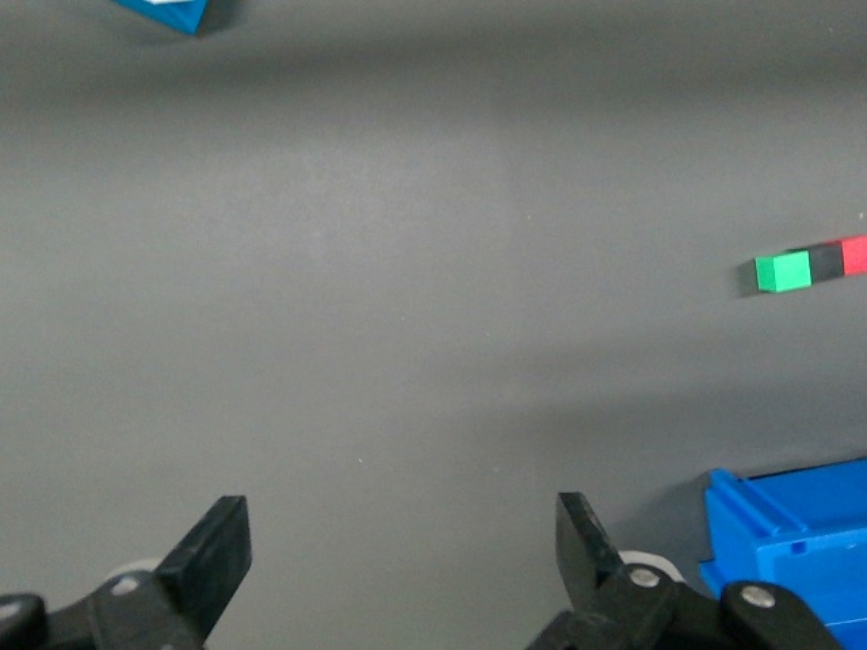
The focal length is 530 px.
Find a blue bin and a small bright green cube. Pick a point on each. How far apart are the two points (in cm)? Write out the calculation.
Blue bin: at (790, 528), depth ≈ 50.6 cm
Small bright green cube: at (783, 271), depth ≈ 54.7 cm
Gap in the image plane ≈ 25.6 cm
Depth gap = 54.7 − 50.6 = 4.1 cm
Total distance = √(gap in the image plane² + depth gap²) = √(25.6² + 4.1²) = 25.9 cm
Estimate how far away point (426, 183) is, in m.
0.57
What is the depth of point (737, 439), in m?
0.60
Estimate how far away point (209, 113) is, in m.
0.57
